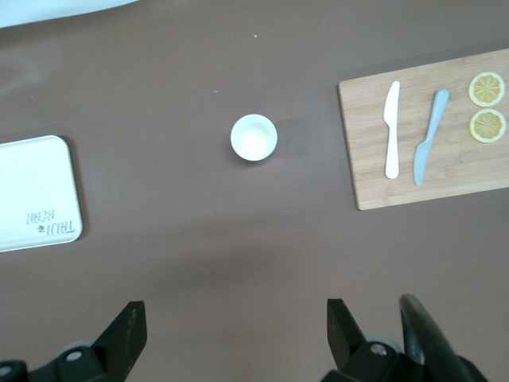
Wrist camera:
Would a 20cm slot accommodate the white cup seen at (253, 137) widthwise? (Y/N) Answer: Y.
